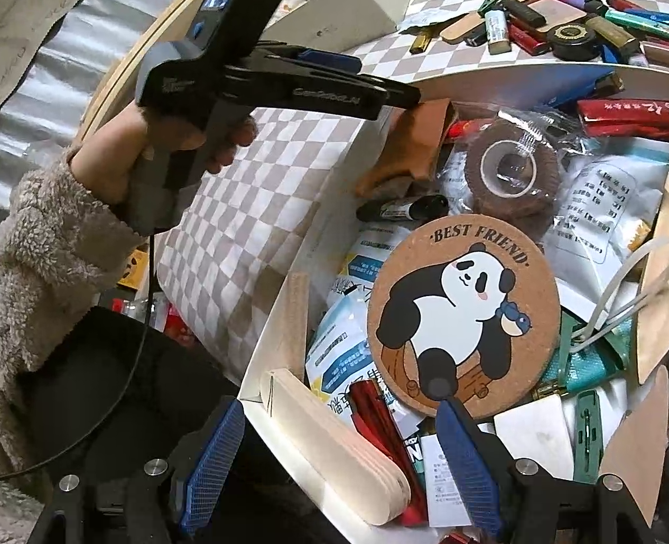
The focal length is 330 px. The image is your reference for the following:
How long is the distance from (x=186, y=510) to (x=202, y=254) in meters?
0.433

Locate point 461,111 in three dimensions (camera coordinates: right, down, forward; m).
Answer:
(0.090, -0.119, 0.204)

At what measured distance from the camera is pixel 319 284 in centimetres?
23.6

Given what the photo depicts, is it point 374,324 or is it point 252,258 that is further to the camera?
point 252,258

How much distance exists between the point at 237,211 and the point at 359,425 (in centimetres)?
34.4

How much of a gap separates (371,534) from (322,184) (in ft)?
0.957

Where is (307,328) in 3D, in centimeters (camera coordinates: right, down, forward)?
(-1.9, 4.0, 23.0)

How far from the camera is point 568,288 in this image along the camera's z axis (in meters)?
0.113

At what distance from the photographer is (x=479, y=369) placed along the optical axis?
4.91 inches

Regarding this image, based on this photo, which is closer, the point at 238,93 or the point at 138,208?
the point at 238,93

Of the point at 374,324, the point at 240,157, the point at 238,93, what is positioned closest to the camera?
the point at 238,93

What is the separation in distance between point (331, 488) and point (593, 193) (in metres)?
0.195

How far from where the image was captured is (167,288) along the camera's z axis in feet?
1.851

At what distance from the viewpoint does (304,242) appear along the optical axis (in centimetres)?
22.5

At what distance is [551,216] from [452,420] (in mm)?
103

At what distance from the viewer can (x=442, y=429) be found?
9.6cm

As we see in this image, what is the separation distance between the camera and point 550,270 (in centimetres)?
11.5

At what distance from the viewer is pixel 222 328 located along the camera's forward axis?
0.337 m

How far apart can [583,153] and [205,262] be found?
43.8 cm

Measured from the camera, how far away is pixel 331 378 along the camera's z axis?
188 mm

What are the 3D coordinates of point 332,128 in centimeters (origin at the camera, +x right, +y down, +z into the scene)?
(-0.3, -16.9, 35.8)

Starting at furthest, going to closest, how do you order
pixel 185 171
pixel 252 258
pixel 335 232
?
pixel 252 258
pixel 335 232
pixel 185 171
